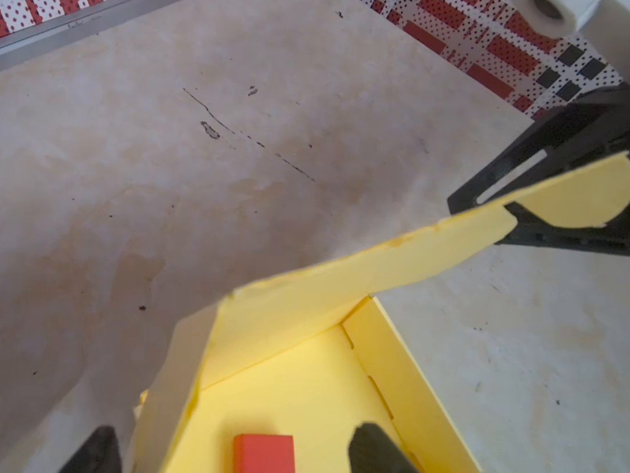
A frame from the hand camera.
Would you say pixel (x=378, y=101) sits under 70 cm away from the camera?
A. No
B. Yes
B
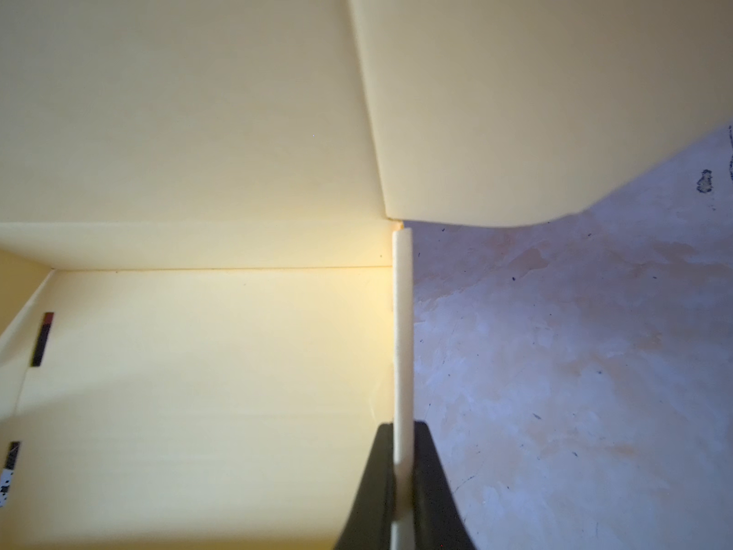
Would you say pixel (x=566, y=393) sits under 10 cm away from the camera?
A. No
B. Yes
A
